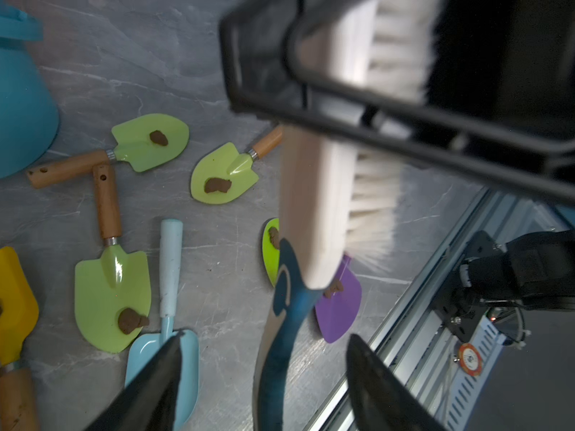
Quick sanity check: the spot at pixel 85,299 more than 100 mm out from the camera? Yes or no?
yes
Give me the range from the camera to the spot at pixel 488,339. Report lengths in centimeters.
The spot at pixel 488,339 sits about 41.7 cm away.
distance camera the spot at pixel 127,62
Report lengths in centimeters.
Around 35.4 cm.
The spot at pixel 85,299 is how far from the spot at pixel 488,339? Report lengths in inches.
I'd say 22.4 in.
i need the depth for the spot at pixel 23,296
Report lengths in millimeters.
Estimated at 217 mm.
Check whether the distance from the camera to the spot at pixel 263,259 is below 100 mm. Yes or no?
no
